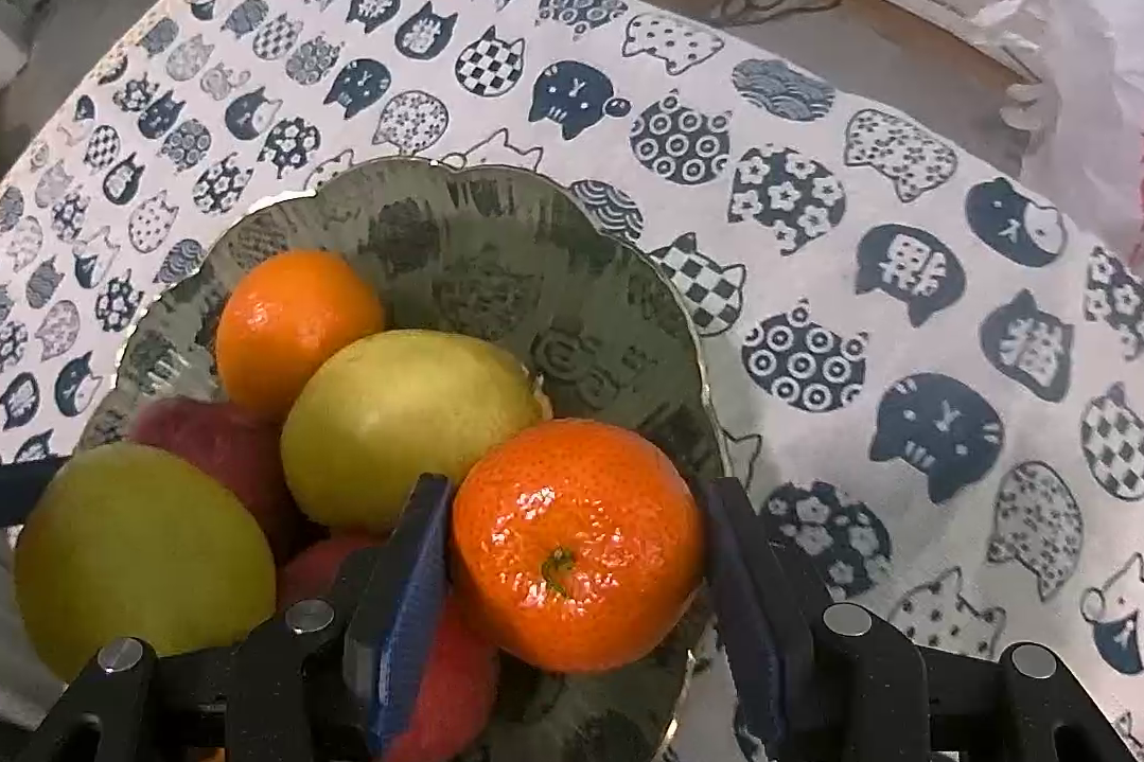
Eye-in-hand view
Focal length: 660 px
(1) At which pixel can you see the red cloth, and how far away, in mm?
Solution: Not visible
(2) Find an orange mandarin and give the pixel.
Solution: (576, 546)
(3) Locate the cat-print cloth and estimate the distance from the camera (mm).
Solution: (924, 304), 190 mm
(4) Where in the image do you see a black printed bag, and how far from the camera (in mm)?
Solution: Can't see any black printed bag
